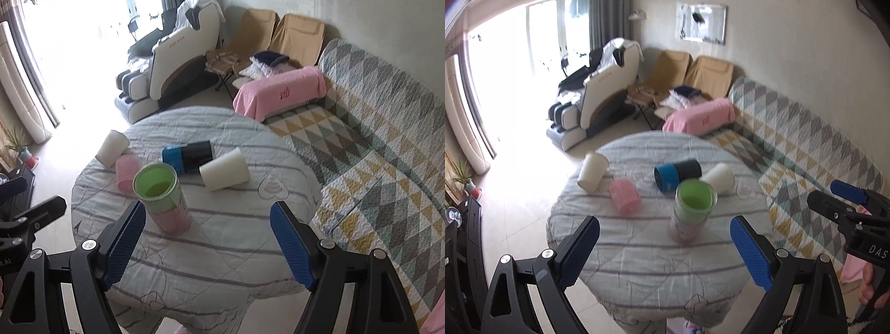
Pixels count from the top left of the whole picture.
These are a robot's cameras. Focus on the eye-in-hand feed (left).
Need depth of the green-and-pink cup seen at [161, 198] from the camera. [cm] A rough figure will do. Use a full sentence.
The camera is separated from the green-and-pink cup seen at [161, 198] by 27 centimeters.

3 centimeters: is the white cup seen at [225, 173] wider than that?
yes

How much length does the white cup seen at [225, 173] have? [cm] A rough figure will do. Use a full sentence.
The true length of the white cup seen at [225, 173], not its pixel size, is 9 centimeters.

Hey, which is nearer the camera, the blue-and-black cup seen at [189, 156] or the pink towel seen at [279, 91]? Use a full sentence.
Of the blue-and-black cup seen at [189, 156] and the pink towel seen at [279, 91], the lower depth value goes to the blue-and-black cup.

